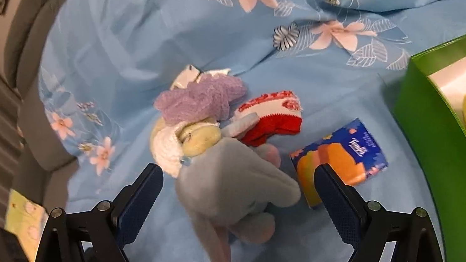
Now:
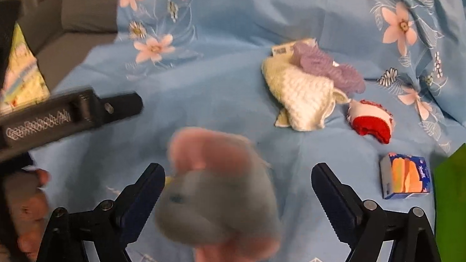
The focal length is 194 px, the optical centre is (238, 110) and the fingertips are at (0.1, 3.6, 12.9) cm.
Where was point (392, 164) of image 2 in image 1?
[298, 169]
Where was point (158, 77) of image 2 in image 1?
[110, 180]
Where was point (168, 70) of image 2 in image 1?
[114, 171]
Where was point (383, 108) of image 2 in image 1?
[269, 97]
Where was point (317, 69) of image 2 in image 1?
[171, 119]
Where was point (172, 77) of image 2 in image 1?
[118, 175]
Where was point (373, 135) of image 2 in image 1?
[277, 133]
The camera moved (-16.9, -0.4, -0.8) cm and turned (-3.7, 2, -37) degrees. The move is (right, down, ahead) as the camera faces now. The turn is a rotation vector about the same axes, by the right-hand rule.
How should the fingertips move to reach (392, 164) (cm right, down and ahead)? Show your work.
In image 1: (298, 169)
Lens distortion: too large to triangulate
Depth by eye ≈ 16.5 cm
Right of the camera ≈ 17.7 cm
Down from the camera ≈ 6.2 cm
From the fingertips = (right, down, depth) - fingertips = (17.7, 6.2, 16.5) - (0.1, 3.6, 12.9) = (17.6, 2.6, 3.6) cm
Would closing now pinch that exact spot? no
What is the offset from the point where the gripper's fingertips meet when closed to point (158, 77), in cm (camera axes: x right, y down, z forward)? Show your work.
In image 1: (110, 180)
Lens distortion: too large to triangulate
Depth by eye ≈ 30.5 cm
Right of the camera ≈ -13.5 cm
Down from the camera ≈ -5.6 cm
From the fingertips = (right, down, depth) - fingertips = (-13.5, -5.6, 30.5) - (0.1, 3.6, 12.9) = (-13.6, -9.2, 17.6) cm
Would closing now pinch that exact spot? no
